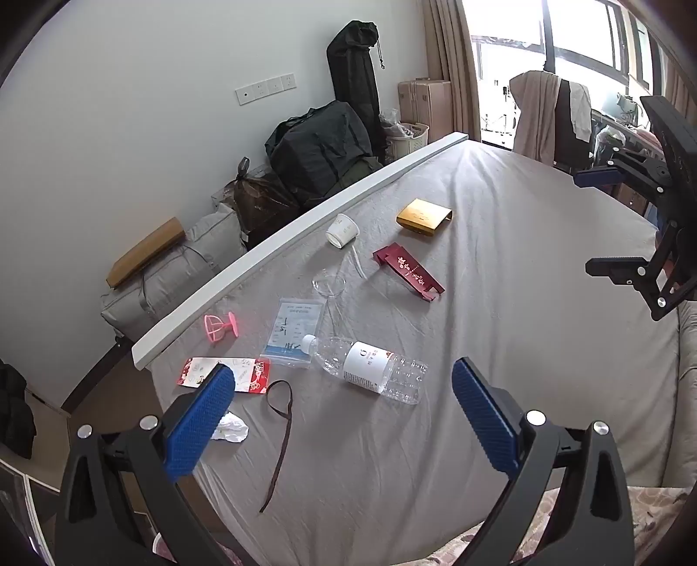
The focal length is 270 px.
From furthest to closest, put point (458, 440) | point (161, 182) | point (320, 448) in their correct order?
point (161, 182)
point (320, 448)
point (458, 440)

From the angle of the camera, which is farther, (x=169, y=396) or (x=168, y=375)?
(x=168, y=375)

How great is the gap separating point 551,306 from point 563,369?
141 mm

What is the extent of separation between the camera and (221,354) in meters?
0.482

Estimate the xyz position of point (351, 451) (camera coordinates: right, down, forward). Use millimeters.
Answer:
(10, 230, 337)

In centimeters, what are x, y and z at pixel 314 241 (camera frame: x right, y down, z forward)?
(-7.6, -12.5, 65.5)

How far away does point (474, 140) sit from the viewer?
1693 mm

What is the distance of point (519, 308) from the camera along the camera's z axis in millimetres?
436

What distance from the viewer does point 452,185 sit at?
0.745 metres

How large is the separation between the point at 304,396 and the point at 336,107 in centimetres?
131.8

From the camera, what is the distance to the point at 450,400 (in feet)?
1.179

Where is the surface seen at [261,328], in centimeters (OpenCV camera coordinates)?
(-16.5, 7.4, 51.0)

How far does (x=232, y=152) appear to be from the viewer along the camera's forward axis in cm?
107.3

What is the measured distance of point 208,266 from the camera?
3.020 ft

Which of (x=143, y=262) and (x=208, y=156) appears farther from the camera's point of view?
(x=208, y=156)

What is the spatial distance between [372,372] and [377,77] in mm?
1809

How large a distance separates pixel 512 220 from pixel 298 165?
929mm

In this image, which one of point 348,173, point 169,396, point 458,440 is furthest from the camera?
point 348,173

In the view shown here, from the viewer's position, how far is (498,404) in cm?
7.5

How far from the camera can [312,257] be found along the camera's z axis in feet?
2.031

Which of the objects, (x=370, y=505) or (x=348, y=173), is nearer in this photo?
(x=370, y=505)

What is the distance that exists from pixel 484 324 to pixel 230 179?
123.4 centimetres

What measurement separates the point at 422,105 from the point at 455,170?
3.685 feet
